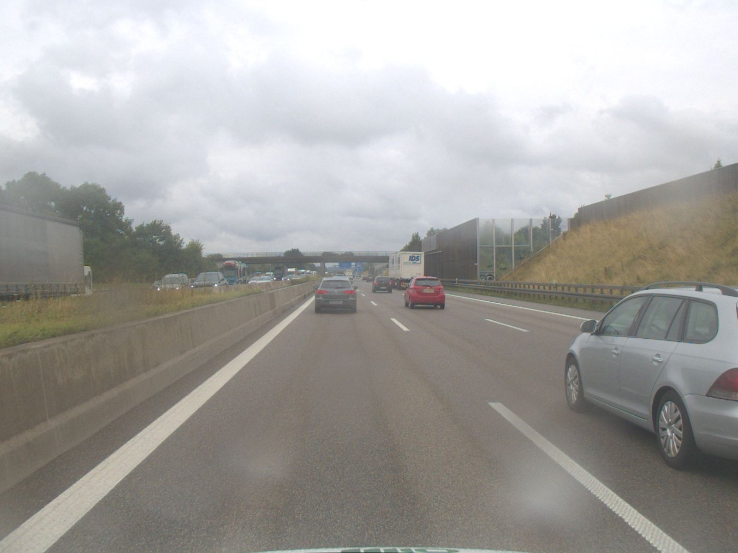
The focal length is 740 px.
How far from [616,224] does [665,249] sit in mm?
17817

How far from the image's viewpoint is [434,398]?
9401 mm

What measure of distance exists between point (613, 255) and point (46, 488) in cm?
5426

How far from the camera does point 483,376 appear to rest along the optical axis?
38.2 feet

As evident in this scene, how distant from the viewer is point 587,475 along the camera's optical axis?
584 cm

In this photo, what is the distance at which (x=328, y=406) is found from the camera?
348 inches

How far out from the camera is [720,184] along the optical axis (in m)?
49.6

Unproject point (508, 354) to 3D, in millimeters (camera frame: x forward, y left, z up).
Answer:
(14926, -2798, -1480)

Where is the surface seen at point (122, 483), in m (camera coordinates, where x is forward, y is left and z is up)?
(5.52, 1.83, -1.46)

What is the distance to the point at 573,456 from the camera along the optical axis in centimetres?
649

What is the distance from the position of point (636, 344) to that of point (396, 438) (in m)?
2.43

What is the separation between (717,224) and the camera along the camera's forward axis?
4342 cm

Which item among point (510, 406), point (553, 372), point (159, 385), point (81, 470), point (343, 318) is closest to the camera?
point (81, 470)

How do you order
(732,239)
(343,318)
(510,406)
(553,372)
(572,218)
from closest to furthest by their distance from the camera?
(510,406) → (553,372) → (343,318) → (732,239) → (572,218)

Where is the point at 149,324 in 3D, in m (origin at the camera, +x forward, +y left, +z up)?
(9.71, 2.87, -0.59)

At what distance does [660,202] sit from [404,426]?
185ft

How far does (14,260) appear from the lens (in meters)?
26.2

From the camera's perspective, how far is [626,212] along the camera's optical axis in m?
66.2

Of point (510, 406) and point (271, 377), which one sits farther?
point (271, 377)

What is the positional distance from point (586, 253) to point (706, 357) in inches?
2310

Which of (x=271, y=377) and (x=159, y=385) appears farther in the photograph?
(x=271, y=377)

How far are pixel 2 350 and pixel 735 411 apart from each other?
553 cm

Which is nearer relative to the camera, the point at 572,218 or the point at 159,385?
the point at 159,385
